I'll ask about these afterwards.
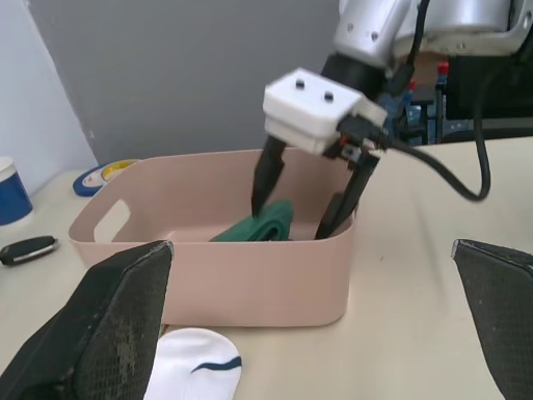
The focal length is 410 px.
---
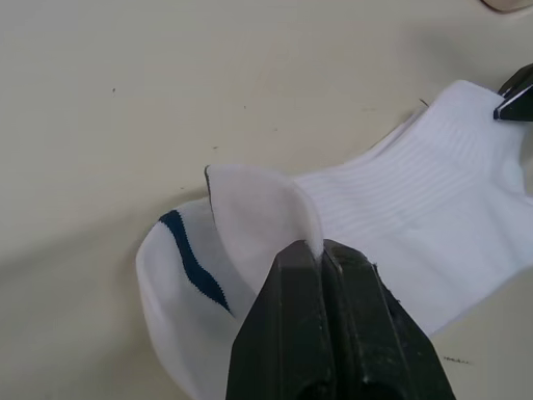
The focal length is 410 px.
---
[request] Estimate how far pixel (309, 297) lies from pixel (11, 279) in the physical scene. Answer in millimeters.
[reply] 94 mm
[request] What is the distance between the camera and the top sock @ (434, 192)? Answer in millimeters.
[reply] 184 mm
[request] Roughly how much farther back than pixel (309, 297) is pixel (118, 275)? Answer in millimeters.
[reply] 61 mm
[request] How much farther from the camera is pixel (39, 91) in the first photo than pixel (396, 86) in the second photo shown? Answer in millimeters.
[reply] 519 mm
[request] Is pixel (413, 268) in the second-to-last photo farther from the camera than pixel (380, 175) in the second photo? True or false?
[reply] true
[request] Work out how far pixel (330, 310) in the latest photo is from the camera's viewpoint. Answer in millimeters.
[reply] 71 mm
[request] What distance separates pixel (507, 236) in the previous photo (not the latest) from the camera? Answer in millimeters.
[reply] 387 mm
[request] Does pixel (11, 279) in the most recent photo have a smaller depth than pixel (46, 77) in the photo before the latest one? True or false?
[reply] true
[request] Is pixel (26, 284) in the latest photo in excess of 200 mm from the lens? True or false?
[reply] false
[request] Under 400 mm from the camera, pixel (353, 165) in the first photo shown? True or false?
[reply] true
